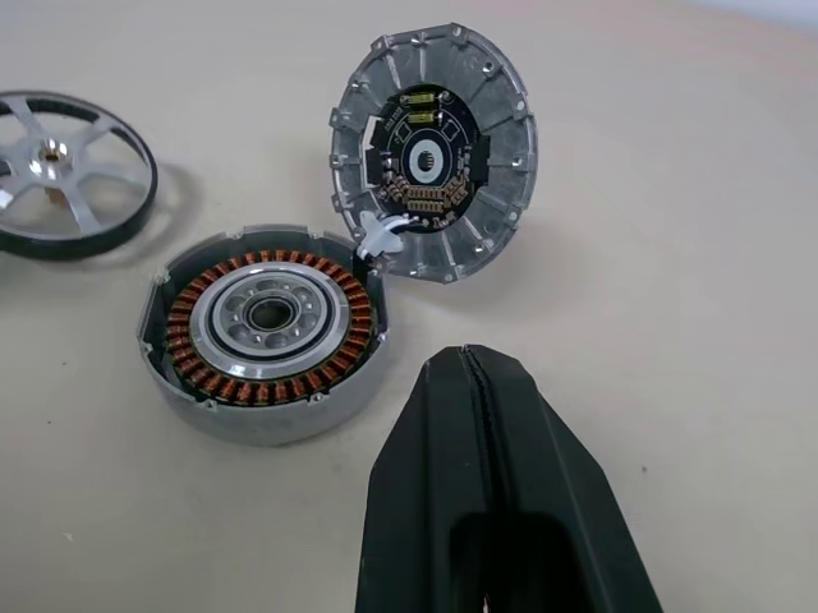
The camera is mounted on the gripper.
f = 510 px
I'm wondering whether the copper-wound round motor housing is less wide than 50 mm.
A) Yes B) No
B)
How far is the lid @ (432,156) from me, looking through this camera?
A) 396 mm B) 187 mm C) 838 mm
B)
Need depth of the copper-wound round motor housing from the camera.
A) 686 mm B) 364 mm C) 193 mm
C)
